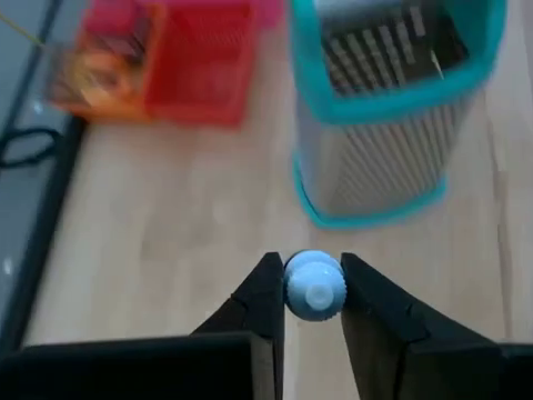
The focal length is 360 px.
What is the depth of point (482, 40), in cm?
18.9
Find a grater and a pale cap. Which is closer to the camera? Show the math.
Grater: at (393, 100), depth ≈ 20.4 cm
Pale cap: at (313, 286), depth ≈ 8.5 cm
Compare the depths: 8.5 < 20.4
Answer: pale cap
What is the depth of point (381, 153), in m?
0.26
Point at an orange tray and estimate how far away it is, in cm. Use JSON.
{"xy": [126, 109], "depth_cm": 39.9}
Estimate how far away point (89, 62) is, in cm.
44.1
